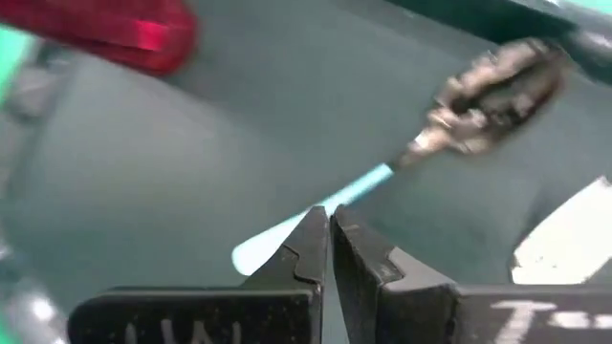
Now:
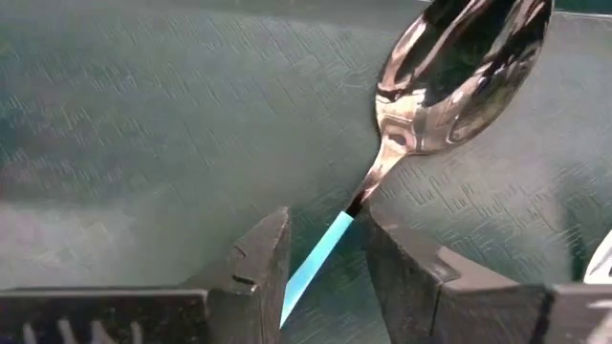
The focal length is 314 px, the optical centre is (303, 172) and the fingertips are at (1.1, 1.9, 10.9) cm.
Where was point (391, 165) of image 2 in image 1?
[429, 150]
